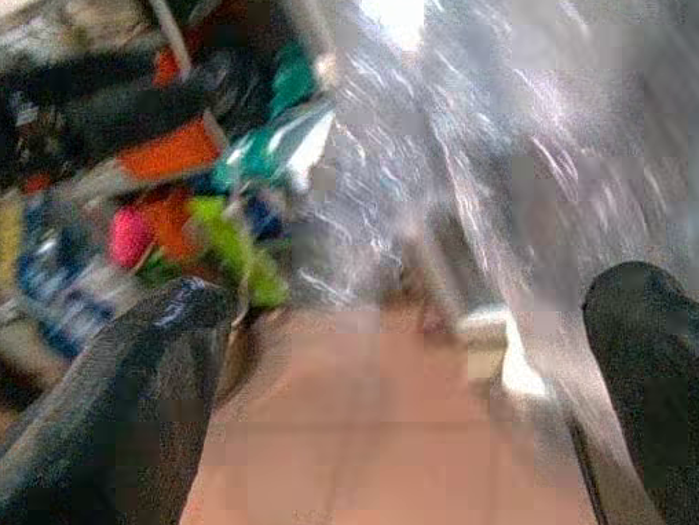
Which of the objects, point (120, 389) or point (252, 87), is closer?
point (120, 389)

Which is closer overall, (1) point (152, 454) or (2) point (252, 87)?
(1) point (152, 454)

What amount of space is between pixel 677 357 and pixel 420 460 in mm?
903

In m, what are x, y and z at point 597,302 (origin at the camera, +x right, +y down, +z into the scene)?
(0.044, 0.007, 0.096)

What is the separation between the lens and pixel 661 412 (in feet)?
0.25

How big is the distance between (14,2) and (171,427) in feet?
3.63

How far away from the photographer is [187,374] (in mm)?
81

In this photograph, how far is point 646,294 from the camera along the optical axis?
0.08m

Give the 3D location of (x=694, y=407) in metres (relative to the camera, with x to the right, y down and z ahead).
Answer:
(0.044, 0.018, 0.068)

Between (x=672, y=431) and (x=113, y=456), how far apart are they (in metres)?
0.07

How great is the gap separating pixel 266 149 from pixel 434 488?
622mm

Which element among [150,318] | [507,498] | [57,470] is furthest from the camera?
[507,498]

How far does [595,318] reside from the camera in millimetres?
96

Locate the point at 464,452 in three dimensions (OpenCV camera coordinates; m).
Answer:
(0.186, 0.308, 0.896)

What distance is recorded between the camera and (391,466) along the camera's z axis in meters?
0.93

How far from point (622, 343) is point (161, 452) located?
0.07m

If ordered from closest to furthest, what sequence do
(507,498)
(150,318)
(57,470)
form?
(57,470) → (150,318) → (507,498)

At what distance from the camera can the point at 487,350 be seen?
946 millimetres

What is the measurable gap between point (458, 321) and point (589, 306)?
0.85 metres

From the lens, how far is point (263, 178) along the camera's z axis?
98.6 cm

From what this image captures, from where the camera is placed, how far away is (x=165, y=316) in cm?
8.1

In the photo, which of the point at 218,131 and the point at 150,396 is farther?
the point at 218,131

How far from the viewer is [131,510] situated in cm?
6.6
